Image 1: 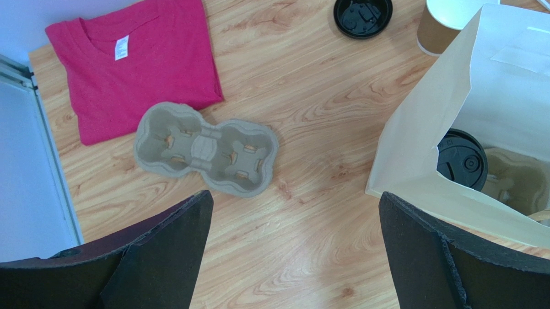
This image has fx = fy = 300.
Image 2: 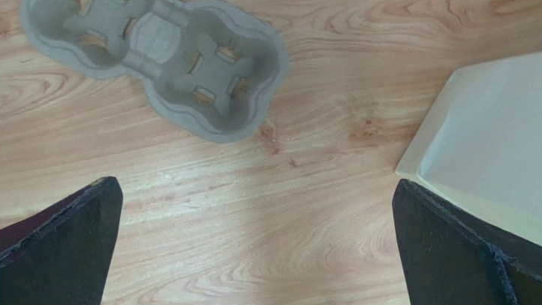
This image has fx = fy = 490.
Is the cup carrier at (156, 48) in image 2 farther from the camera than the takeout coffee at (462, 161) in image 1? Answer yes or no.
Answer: yes
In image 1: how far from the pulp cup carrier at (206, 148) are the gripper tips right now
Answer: 30.5 cm
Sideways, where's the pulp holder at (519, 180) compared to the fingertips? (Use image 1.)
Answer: right 29.1 cm
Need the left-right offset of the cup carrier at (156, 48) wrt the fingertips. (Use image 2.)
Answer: left 8.3 cm
